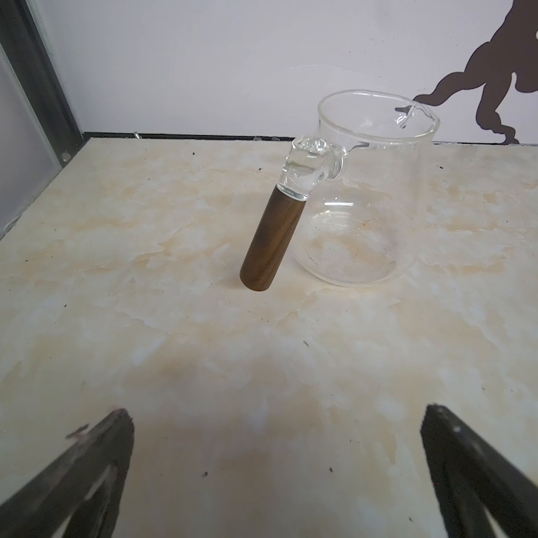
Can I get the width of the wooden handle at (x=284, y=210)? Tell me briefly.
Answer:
Looks like 20 millimetres.
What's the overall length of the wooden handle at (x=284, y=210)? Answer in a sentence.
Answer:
My estimate is 60 millimetres.
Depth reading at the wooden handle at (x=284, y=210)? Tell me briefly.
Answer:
Around 169 millimetres.
